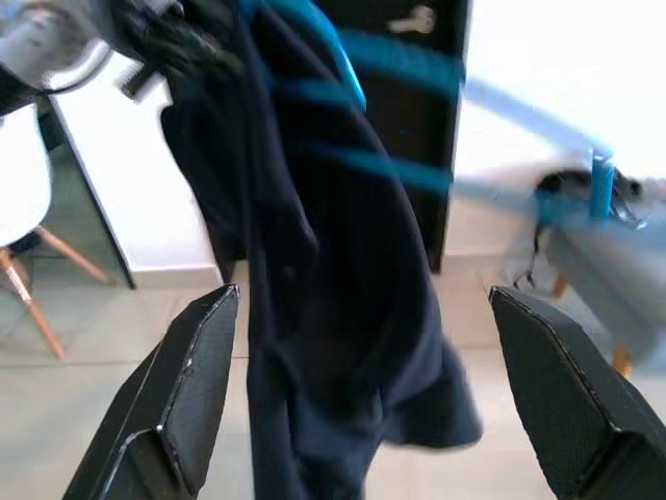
**How far away from the viewer does pixel (495, 310) sit? I need it in millimetres.**
109

**Estimate how far pixel (198, 424) lies from pixel (599, 430) in the physical scene. I need it in millimetres.**
68

**Distance, pixel (122, 465) to pixel (44, 44)? I need it in millimetres.**
377

**Which sits further from the lens, pixel (170, 403) or pixel (44, 44)?**
pixel (44, 44)

**How far away from the viewer does pixel (122, 465) sit? I need it in millimetres.**
63

**does the camera sit more than 40mm from pixel (566, 385)**
yep

